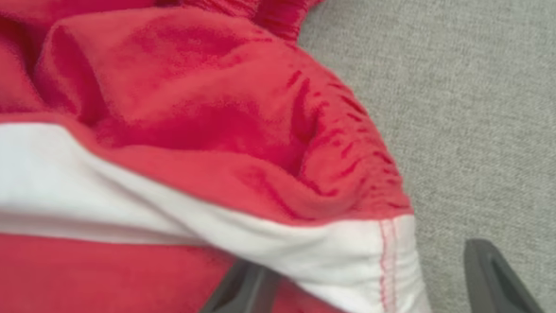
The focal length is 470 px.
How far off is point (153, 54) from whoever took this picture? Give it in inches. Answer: 4.3 in
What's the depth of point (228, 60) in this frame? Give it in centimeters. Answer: 10.6 cm
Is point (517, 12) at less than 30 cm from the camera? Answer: yep
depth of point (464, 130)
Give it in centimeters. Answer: 14.5 cm
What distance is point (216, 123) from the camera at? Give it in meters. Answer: 0.099 m
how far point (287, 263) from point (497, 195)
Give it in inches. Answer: 3.0 in
